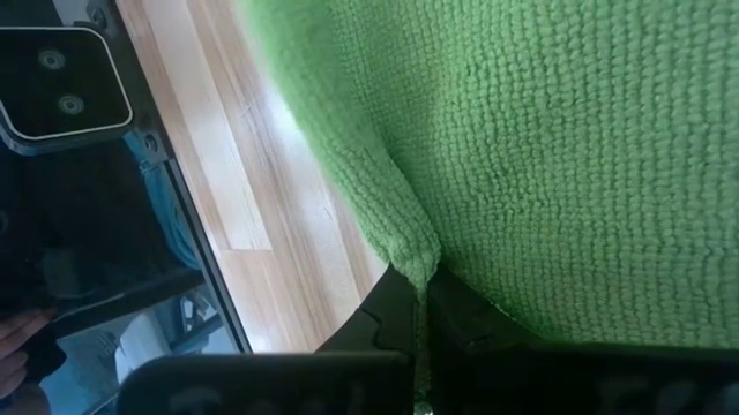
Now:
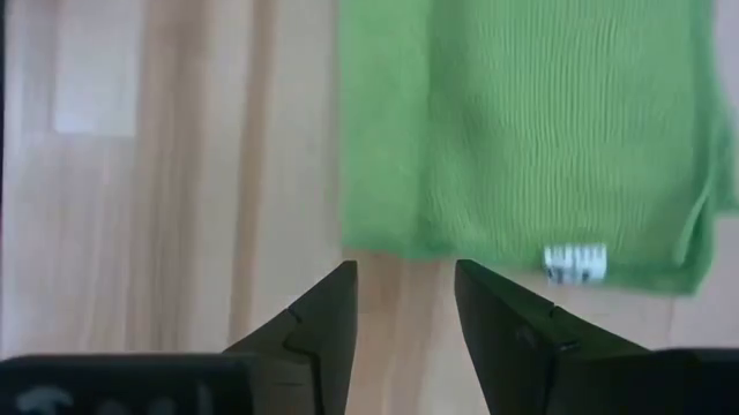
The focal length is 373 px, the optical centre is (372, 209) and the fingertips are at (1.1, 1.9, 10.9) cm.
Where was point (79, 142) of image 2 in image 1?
[246, 254]
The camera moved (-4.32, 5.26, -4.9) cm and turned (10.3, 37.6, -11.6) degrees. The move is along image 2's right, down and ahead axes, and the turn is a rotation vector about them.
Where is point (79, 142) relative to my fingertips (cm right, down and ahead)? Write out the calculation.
Same point in image 1: (246, 254)
Lens distortion: small
Without the rotation = (246, 254) rotated by (-10.3, -37.6, 11.6) degrees = (-233, 301)
Parallax in x = -233 - 79 = -312 px
Pixels from centre = -233 - 372 = -605 px
Depth = (focal length · move right - pixels from centre · move ahead) / parallax = (373 · (-4.32) - (-605) · (-4.9)) / (-312) = (-1611.36 - 2964.5) / (-312) = -4575.86 / (-312) = 14.7 cm
Right of the camera ≈ -11.7 cm
Down from the camera ≈ -2.7 cm
From the fingertips = (right, down, depth) - fingertips = (-11.7, -2.7, 14.7) - (1.1, 1.9, 10.9) = (-12.8, -4.6, 3.8) cm
If I closed now, would that point be between the fingertips? no
